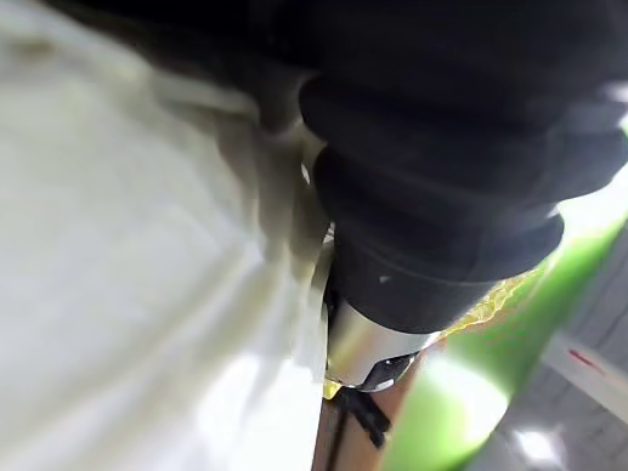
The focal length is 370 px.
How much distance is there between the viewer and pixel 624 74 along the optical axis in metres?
0.08

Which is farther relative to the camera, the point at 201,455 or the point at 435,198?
the point at 201,455

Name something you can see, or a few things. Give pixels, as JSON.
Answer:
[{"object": "pale strip", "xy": [618, 386]}]

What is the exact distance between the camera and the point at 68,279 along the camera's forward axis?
11.7 cm

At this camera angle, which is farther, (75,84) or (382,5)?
(75,84)

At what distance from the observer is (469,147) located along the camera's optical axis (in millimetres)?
71

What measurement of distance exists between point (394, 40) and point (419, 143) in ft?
0.10

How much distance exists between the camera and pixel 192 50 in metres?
0.14

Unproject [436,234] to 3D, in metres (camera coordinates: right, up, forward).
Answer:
(0.028, 0.000, 0.084)

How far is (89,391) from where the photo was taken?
0.11m

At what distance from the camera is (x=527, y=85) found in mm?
85

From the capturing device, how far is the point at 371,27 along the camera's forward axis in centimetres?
9.4

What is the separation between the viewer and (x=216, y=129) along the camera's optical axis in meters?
0.16

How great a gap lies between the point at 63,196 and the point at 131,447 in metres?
0.09

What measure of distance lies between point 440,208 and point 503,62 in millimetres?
34

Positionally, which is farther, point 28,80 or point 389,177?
point 28,80

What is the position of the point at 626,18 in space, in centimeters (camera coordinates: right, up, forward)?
(5.8, 4.0, 7.4)

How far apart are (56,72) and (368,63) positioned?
0.11 metres
